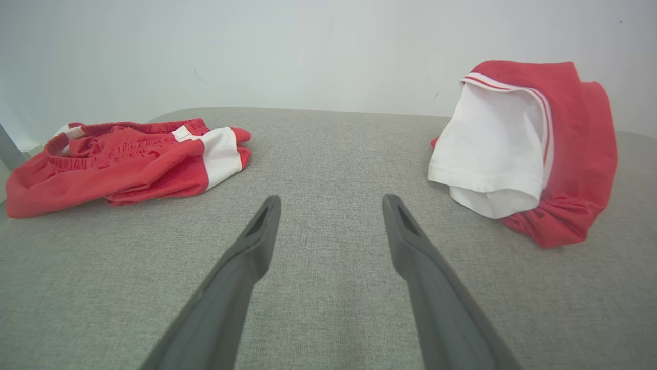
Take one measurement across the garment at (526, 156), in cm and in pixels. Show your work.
Physical size ≈ 16.0 cm
Endpoints: (494, 218), (574, 66)
Size in the image = √((574 − 494)² + (218 − 66)²) = 172 px
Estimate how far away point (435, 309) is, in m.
0.063
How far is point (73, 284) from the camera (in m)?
0.180
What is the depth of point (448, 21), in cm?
53.4
